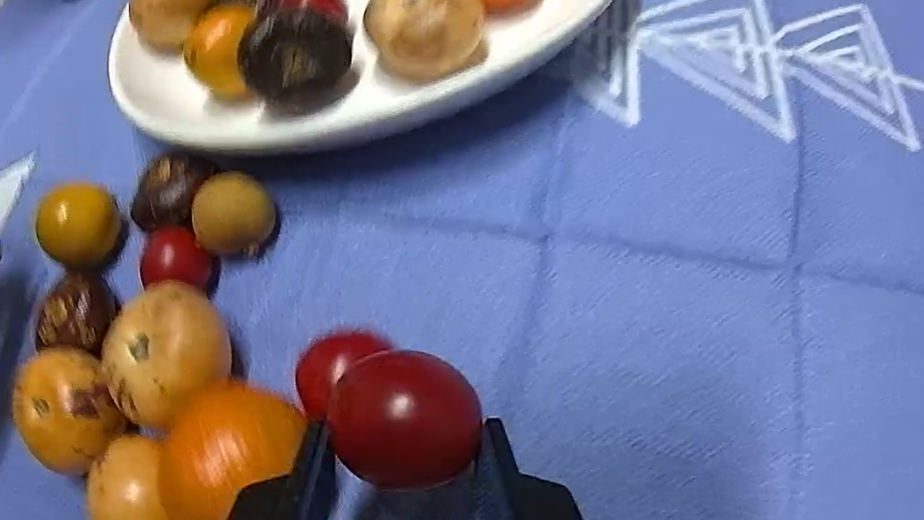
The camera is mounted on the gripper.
Hey, which is nearer the camera, the small red tomato at pixel 402,412 or the yellow fruit at pixel 80,221?
The small red tomato
Looking at the small red tomato at pixel 402,412, how wide is it (centimeters)?
3.1 centimetres
